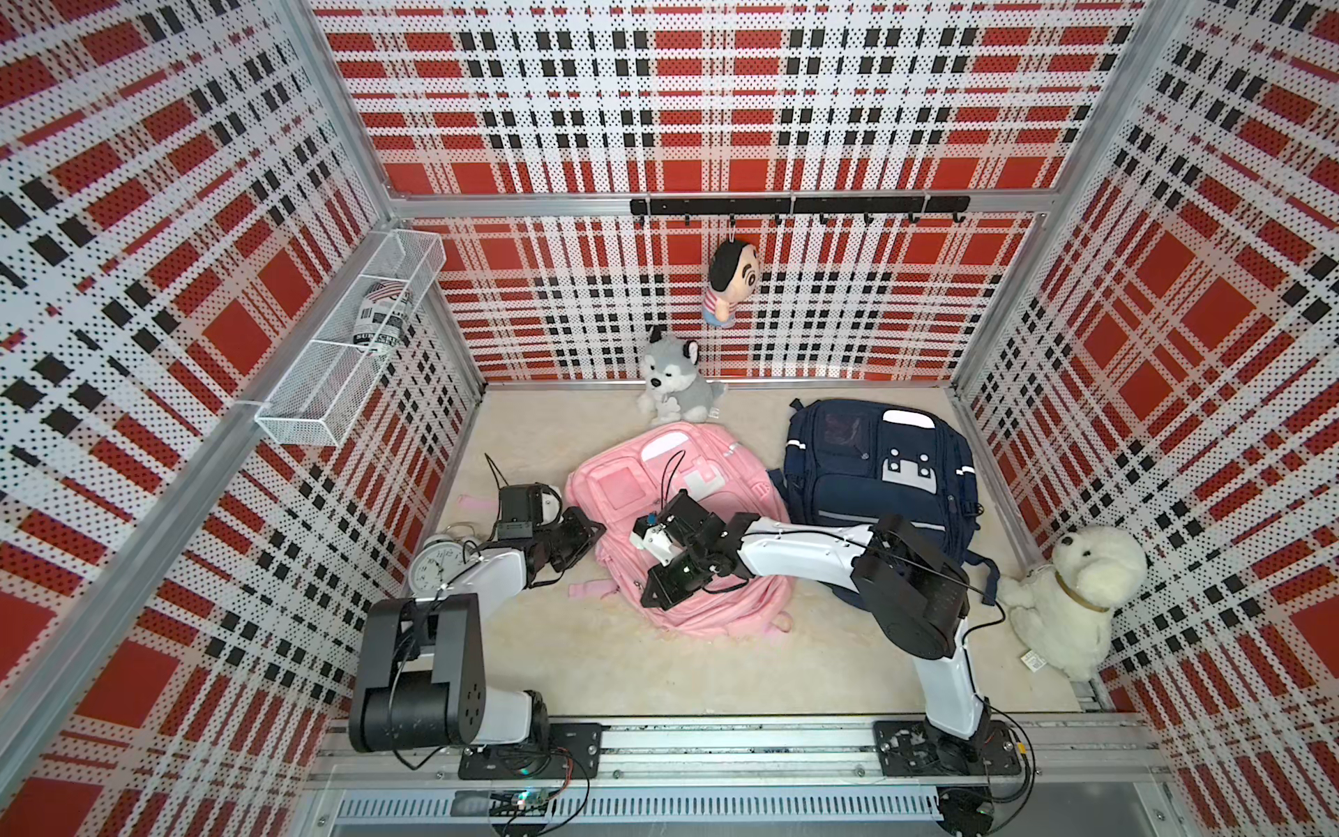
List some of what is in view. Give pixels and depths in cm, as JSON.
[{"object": "white wire mesh basket", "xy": [316, 399], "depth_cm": 70.0}, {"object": "striped can in basket", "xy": [381, 319], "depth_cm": 75.0}]
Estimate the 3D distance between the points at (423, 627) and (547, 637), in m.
0.42
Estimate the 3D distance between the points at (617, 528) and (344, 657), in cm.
46.9
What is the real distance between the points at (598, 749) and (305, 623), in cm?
45.9
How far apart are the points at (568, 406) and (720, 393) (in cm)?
36.4
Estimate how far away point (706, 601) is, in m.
0.85
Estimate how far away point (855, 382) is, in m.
1.29
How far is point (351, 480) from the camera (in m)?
0.84
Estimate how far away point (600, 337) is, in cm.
119.7
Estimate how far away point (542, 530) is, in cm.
79.4
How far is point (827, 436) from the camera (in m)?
1.07
